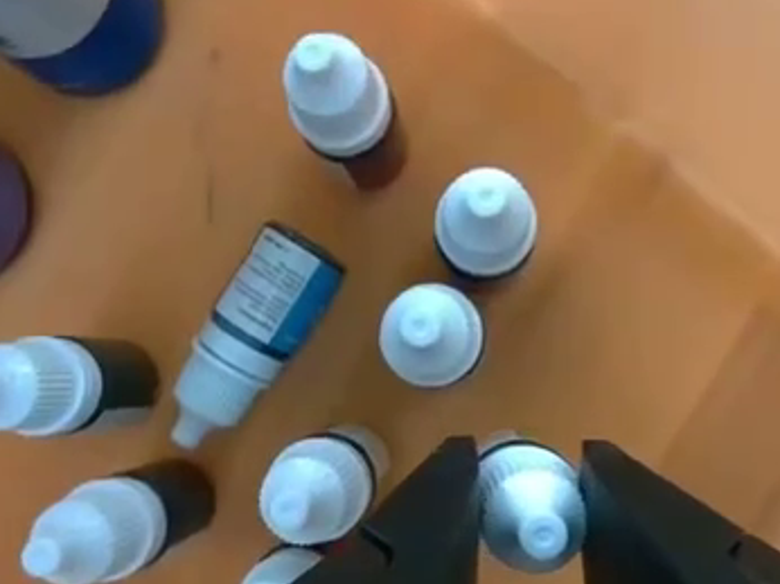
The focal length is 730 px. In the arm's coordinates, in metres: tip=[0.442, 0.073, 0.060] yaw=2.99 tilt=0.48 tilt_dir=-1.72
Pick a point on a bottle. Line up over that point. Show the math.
Bottle: pixel (528, 499)
Where the gripper would land: (542, 478)
Gap right in the picture ≈ -0.004 m
Gap up in the picture ≈ -0.002 m
Picture right, in the arm's axes = (cos(yaw), sin(yaw)) = (cos(2.99), sin(2.99)) = (-0.989, 0.151)
Picture up, in the arm's axes = (-sin(yaw), cos(yaw)) = (-0.151, -0.989)
Move = gap right · picture right + gap up · picture up = -0.004 · (-0.989, 0.151) + (-0.002) · (-0.151, -0.989) = (0.004, 0.001) m
Target = tip + move = (0.442, 0.073) + (0.004, 0.001) = (0.446, 0.074) m
Distance to move = √(0.004² + 0.001²) = 0.004 m
Lined up already (within 0.02 m)? 0.004 < 0.02, so yes
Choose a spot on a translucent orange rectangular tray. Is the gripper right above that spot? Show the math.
Translucent orange rectangular tray: pixel (738, 233)
Where the gripper would land: (542, 478)
Gap right in the picture ≈ 0.047 m
Gap up in the picture ≈ 0.051 m
Picture right, in the arm's axes = (cos(yaw), sin(yaw)) = (cos(2.99), sin(2.99)) = (-0.989, 0.151)
Picture up, in the arm's axes = (-sin(yaw), cos(yaw)) = (-0.151, -0.989)
Move = gap right · picture right + gap up · picture up = 0.047 · (-0.989, 0.151) + 0.051 · (-0.151, -0.989) = (-0.054, -0.043) m
Target = tip + move = (0.442, 0.073) + (-0.054, -0.043) = (0.388, 0.030) m
Distance to move = √((-0.054)² + (-0.043)²) = 0.069 m
Lined up (within 0.02 m)? 0.069 ≥ 0.02, so no
